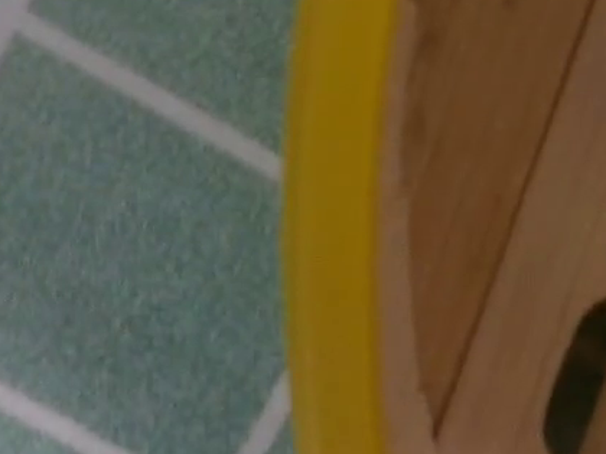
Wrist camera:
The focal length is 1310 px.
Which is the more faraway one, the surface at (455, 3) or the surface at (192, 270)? surface at (192, 270)
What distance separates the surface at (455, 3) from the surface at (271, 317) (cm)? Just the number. 5.7
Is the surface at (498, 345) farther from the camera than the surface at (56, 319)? no
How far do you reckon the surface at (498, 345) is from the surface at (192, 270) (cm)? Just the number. 5.2
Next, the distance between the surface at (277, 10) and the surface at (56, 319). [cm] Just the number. 4.6
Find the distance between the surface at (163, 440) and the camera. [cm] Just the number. 16.5
